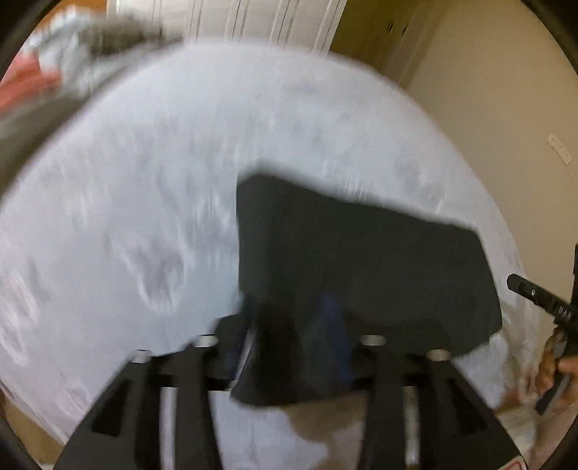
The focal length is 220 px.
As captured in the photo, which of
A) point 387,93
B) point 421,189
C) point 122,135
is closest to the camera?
point 122,135

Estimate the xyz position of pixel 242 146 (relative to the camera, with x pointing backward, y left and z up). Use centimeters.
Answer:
(-29.1, 6.7, 13.6)

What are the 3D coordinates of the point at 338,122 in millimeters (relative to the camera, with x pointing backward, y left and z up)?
(-409, -99, 249)

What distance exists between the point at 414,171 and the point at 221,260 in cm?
38.8

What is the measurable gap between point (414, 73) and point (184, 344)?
10.431 feet

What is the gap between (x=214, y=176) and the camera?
24.7 centimetres

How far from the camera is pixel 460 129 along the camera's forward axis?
142.9 centimetres

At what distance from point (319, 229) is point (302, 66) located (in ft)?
2.722

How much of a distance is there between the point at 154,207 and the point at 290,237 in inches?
5.87

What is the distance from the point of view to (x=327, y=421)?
13.7 cm

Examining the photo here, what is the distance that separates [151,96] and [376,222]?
529 millimetres

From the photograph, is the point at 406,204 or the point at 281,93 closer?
the point at 406,204

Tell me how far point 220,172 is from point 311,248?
0.150 meters

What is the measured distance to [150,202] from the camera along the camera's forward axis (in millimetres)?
207

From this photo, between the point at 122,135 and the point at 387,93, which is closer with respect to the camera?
the point at 122,135

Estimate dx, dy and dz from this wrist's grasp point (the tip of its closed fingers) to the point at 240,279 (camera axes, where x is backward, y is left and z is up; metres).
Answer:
(-0.057, 0.043, 0.004)

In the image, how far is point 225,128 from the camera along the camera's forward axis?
310mm

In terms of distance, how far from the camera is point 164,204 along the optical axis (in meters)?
0.210

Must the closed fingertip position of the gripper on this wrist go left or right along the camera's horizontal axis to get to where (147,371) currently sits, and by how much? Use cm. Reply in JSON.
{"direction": "left", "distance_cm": 5.2}

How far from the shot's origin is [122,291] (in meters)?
0.152

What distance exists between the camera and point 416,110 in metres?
0.739

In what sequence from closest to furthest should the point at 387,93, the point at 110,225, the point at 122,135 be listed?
the point at 110,225, the point at 122,135, the point at 387,93

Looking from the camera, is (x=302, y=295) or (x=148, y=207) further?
(x=148, y=207)

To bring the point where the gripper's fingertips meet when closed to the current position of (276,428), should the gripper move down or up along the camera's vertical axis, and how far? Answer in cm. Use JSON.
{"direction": "down", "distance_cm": 10.6}

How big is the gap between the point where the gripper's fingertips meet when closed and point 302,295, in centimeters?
3.7

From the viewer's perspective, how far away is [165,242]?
0.620ft

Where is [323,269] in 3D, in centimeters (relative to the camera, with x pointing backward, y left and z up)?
(-18.4, -2.7, -2.2)
